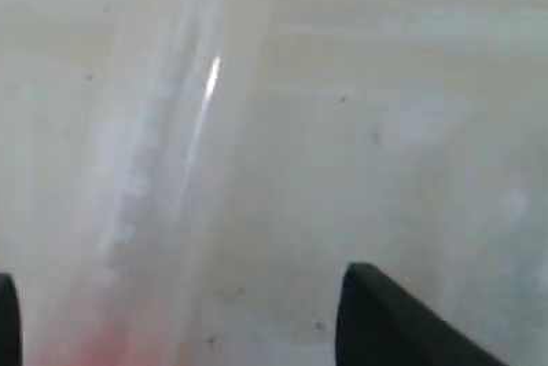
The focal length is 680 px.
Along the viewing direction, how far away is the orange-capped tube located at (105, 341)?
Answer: Approx. 14.5 centimeters
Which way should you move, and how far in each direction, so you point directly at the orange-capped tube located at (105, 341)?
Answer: Left 1.5 centimeters / down 2.0 centimeters
